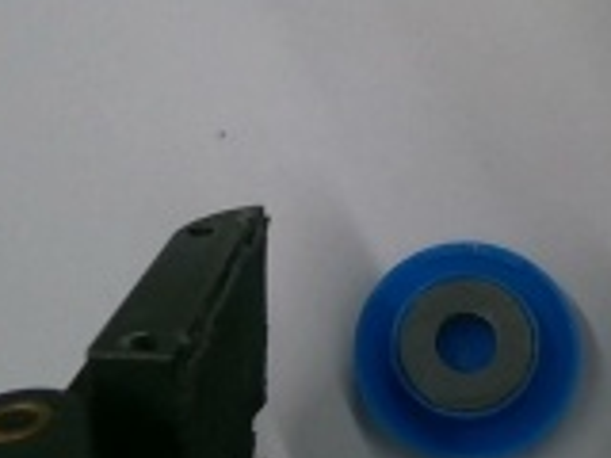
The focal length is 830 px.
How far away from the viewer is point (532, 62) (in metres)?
0.129

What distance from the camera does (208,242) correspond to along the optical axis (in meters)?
0.088

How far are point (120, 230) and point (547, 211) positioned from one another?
0.065 meters

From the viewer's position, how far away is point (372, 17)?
0.138 m

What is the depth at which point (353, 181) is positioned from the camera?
0.127 metres

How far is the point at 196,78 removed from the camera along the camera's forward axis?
13.9 cm

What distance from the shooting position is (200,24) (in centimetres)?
14.4

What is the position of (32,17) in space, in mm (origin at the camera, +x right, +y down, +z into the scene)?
(-48, -38, 151)

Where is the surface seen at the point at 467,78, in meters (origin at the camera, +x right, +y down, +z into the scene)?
(0.026, -0.024, 0.130)

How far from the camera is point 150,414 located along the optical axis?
0.068 m

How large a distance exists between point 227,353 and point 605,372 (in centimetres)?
5.7

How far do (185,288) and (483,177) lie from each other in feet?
0.196

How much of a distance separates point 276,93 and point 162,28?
25 millimetres

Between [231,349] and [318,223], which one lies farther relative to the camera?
[318,223]

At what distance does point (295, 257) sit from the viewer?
0.124 metres

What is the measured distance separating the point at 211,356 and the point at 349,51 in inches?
2.96

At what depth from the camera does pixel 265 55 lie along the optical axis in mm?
139

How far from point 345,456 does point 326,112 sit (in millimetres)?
53

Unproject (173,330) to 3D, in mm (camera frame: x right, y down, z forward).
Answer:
(-11, 8, 71)

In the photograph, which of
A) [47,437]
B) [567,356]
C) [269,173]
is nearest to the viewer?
[47,437]

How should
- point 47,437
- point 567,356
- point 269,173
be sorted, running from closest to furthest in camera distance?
point 47,437
point 567,356
point 269,173

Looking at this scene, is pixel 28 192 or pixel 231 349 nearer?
pixel 231 349

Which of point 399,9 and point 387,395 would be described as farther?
point 399,9
